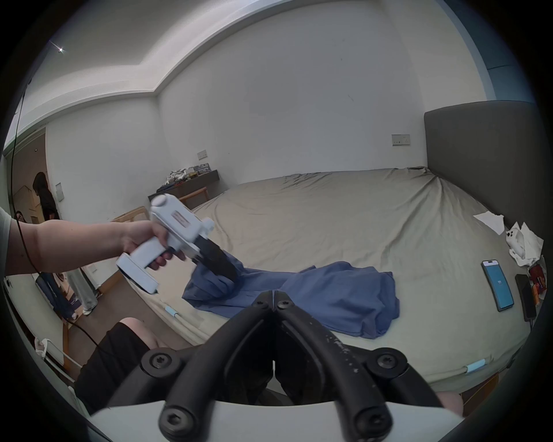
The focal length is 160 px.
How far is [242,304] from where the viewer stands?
32.4 centimetres

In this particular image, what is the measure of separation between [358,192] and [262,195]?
0.654 m

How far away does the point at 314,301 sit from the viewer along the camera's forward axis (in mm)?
281

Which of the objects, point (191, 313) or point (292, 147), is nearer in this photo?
point (191, 313)

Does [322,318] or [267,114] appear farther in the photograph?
[267,114]

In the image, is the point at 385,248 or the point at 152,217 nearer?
the point at 152,217

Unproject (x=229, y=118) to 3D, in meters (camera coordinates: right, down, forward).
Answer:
(-0.512, -1.123, 1.512)

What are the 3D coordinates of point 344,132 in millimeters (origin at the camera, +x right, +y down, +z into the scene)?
(580, -767, 1198)

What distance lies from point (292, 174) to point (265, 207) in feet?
2.609

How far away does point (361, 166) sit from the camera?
127.3cm

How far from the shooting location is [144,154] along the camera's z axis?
173.5cm

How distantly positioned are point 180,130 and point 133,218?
1383mm

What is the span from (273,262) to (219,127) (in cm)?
177.5

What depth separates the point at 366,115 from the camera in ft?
3.425

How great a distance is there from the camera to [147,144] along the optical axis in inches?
69.22

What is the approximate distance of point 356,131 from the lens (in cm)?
114.9

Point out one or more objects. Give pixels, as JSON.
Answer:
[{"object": "person", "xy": [45, 197]}, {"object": "shirt", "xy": [338, 293]}, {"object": "grey headboard", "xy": [484, 156]}, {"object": "lit screen", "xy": [498, 286]}]

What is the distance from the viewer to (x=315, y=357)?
48 millimetres
